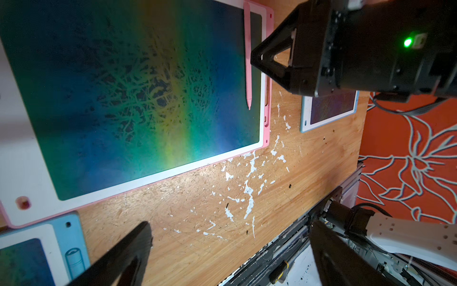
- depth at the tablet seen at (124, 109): 14.7 cm
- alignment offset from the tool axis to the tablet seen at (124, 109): 9.7 cm to the left, 4.4 cm up
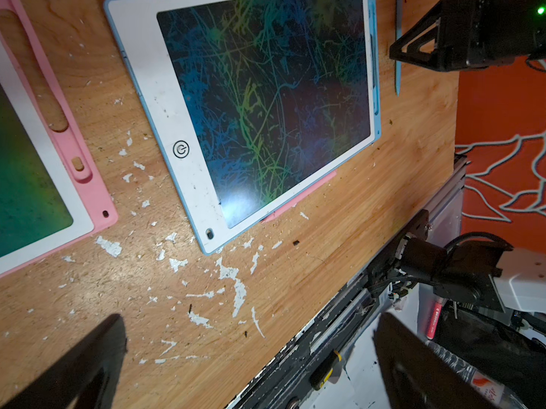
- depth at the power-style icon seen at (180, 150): 19.4 cm
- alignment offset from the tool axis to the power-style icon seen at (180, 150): 5.3 cm to the left, 2.3 cm up
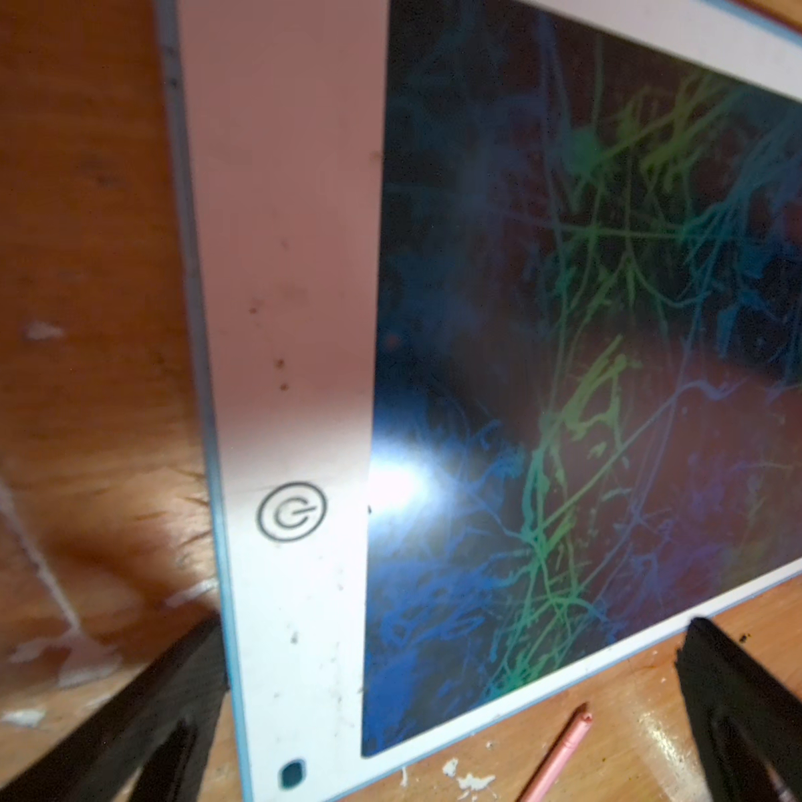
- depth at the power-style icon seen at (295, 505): 8.9 cm
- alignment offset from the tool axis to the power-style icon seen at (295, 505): 3.1 cm to the left, 2.9 cm up
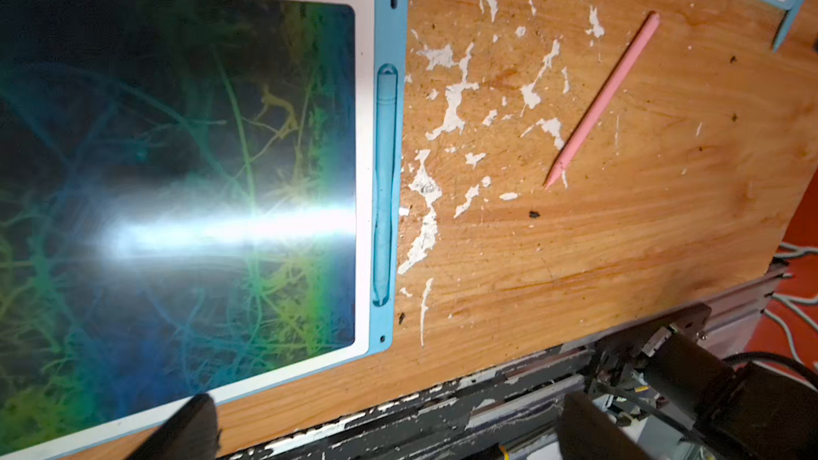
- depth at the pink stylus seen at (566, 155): 23.6 cm
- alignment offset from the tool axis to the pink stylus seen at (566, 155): 11.5 cm to the right, 0.7 cm up
